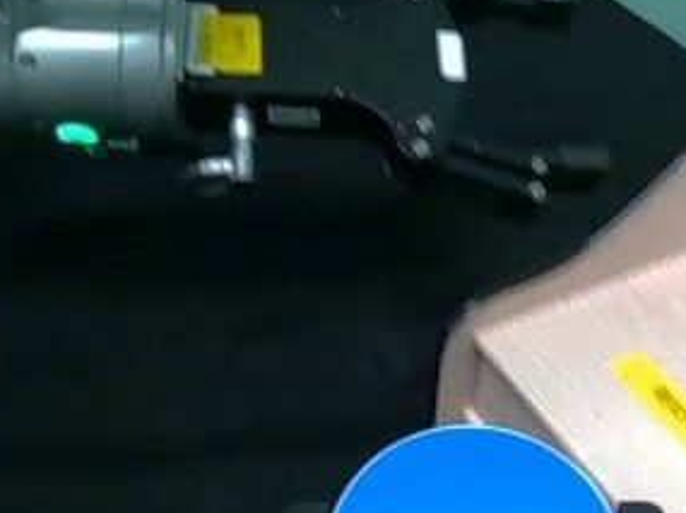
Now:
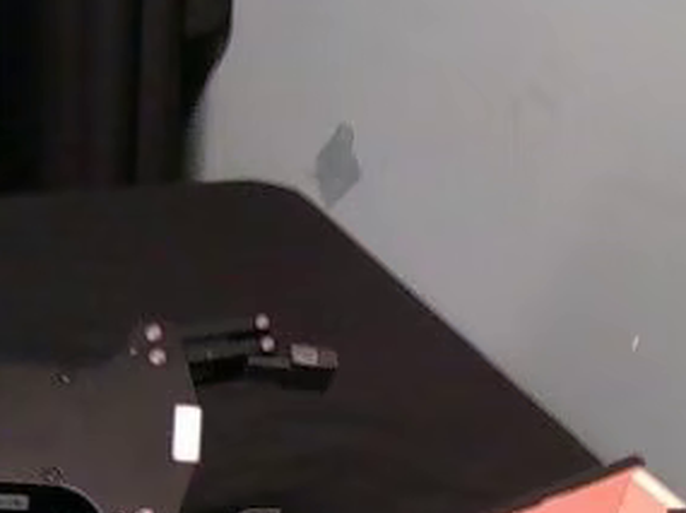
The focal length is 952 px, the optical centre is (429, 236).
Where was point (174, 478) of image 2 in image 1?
[446, 92]
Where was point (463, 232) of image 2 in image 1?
out of view
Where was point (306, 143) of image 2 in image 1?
out of view
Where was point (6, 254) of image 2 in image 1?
out of view
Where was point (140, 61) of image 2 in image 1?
out of view
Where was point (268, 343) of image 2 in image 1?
out of view
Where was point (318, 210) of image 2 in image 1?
out of view
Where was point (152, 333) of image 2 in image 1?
out of view
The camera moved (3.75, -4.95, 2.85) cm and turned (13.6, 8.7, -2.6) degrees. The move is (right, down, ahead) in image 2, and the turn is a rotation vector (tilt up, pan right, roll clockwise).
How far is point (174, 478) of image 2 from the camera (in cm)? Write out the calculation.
Same point in image 1: (446, 92)
Lens distortion: small
Corrected for the turn = (446, 92) rotated by (-13.6, -8.7, 2.6) degrees = (302, 317)
Disparity in y = 317 - 478 = -161 px
Pixels from centre = 317 - 236 = 81 px
Depth = (focal length · move down - pixels from centre · move ahead) / disparity = (952 · (-4.95) - 81 · 2.85) / (-161) = (-4712.4 - 230.85) / (-161) = -4943.25 / (-161) = 30.7 cm
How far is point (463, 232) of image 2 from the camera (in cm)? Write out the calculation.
Same point in image 1: out of view, so can't triangulate
Estimated depth ≈ 67.9 cm
